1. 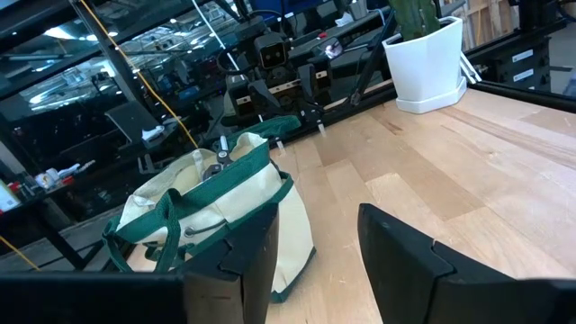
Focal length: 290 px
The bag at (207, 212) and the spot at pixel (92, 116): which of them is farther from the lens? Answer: The spot at pixel (92, 116).
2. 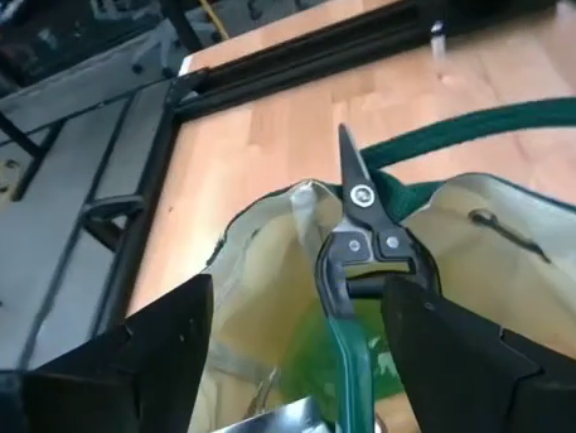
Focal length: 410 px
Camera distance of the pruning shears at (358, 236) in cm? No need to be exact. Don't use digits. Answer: Fifteen centimetres.
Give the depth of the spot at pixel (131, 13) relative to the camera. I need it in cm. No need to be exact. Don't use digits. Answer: Two hundred forty-eight centimetres.
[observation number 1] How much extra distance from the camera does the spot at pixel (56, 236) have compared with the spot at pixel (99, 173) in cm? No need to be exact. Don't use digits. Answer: Sixty-two centimetres.
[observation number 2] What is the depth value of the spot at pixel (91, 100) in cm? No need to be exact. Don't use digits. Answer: Two hundred eighty centimetres.
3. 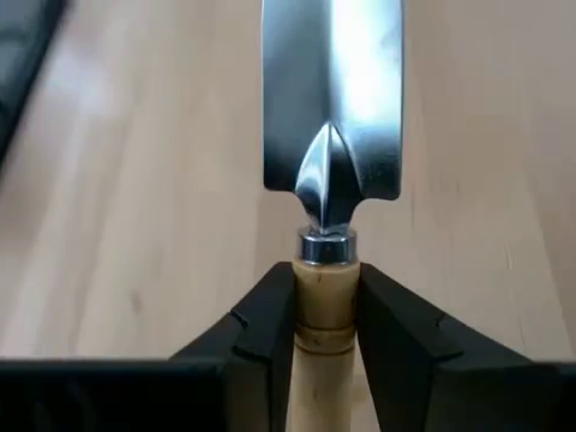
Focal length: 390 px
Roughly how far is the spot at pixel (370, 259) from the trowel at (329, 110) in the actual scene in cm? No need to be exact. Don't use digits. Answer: Twelve centimetres.
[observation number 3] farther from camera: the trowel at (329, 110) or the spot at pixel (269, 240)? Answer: The spot at pixel (269, 240).
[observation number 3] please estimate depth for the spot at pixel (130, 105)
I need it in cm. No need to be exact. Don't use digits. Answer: Twenty-seven centimetres.
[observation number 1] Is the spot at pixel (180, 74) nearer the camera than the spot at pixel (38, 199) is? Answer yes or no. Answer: No.
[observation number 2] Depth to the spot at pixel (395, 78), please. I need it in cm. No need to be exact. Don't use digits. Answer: Forty-three centimetres.
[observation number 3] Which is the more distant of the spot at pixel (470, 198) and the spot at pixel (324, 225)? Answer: The spot at pixel (470, 198).
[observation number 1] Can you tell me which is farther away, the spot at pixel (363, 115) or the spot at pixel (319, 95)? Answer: The spot at pixel (363, 115).
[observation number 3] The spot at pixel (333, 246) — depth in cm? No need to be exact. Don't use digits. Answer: Nine centimetres.
